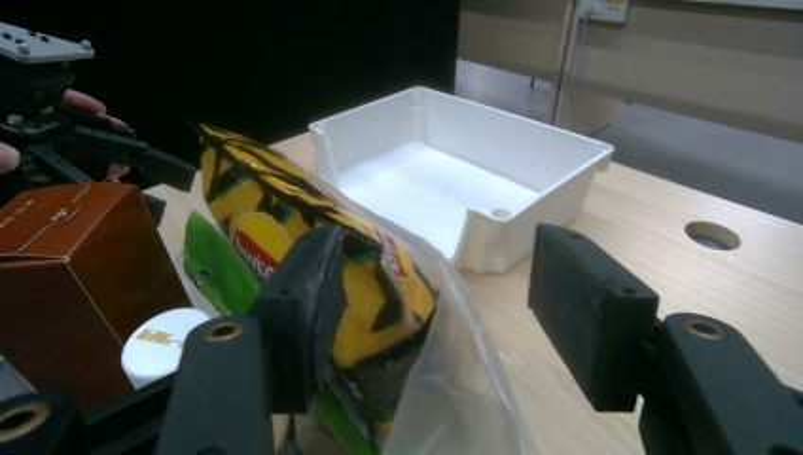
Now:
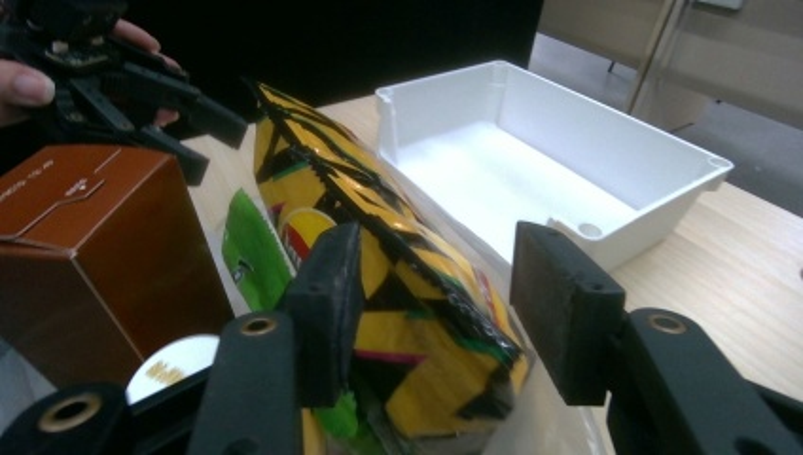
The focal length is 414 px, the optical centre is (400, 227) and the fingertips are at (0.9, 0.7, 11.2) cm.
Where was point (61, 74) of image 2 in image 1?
[19, 143]
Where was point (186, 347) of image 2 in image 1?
[170, 317]
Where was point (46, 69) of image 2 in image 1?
[6, 139]
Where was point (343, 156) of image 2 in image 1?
[275, 168]
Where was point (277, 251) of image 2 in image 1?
[232, 254]
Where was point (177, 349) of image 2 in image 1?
[160, 320]
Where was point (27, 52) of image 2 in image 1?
out of view
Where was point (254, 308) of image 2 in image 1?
[218, 306]
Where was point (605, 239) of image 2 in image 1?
[513, 219]
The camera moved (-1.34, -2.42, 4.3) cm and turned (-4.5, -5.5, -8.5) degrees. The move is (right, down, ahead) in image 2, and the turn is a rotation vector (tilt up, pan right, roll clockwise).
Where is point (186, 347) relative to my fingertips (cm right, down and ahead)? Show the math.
In image 1: (170, 317)
Lens distortion: small
With the camera's turn undone = (170, 317) rotated by (4.5, 5.5, 8.5) degrees = (214, 250)
Parallax in y = 250 - 347 = -97 px
Pixels from centre = 250 - 227 = 23 px
Depth = (focal length * move down - pixels from centre * move ahead) / parallax = (414 * (-2.42) - 23 * 4.3) / (-97) = (-1001.88 - 98.9) / (-97) = -1100.78 / (-97) = 11.3 cm
Right of the camera = (x - centre x) * depth / focal length = (186 - 400) * 11.3 / 414 = -5.8 cm
Down from the camera = (y - centre y) * depth / focal length = (347 - 227) * 11.3 / 414 = 3.3 cm
From the fingertips = (right, down, depth) - fingertips = (-5.8, 3.3, 11.3) - (0.9, 0.7, 11.2) = (-6.7, 2.6, 0.1) cm
Between the fingers? no
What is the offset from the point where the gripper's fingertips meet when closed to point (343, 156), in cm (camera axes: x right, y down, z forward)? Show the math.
In image 1: (275, 168)
Lens distortion: small
With the camera's turn undone = (275, 168) rotated by (4.5, 5.5, 8.5) degrees = (328, 121)
Parallax in y = 121 - 156 = -35 px
Pixels from centre = 121 - 227 = -106 px
Depth = (focal length * move down - pixels from centre * move ahead) / parallax = (414 * (-2.42) - (-106) * 4.3) / (-35) = (-1001.88 - (-455.8)) / (-35) = -546.08 / (-35) = 15.6 cm
Right of the camera = (x - centre x) * depth / focal length = (343 - 400) * 15.6 / 414 = -2.1 cm
Down from the camera = (y - centre y) * depth / focal length = (156 - 227) * 15.6 / 414 = -2.7 cm
From the fingertips = (right, down, depth) - fingertips = (-2.1, -2.7, 15.6) - (0.9, 0.7, 11.2) = (-3.0, -3.4, 4.4) cm
Between the fingers? no
